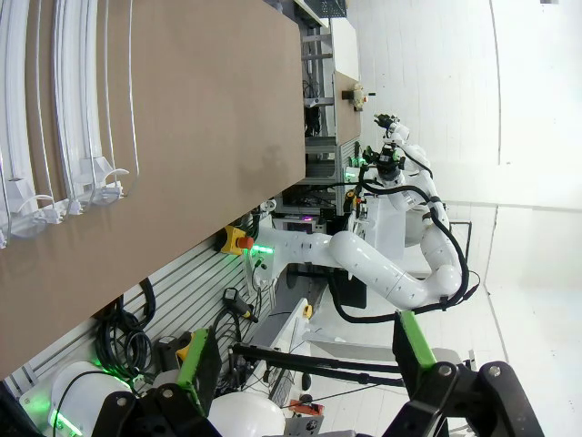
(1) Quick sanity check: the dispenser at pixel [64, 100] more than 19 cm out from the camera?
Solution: Yes
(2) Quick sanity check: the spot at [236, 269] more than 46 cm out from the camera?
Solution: Yes
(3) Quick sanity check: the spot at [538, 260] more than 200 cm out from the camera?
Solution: Yes
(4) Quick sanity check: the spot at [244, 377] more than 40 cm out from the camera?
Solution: Yes
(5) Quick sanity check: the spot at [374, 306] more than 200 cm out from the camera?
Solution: Yes
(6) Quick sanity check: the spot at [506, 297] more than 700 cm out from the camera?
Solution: No
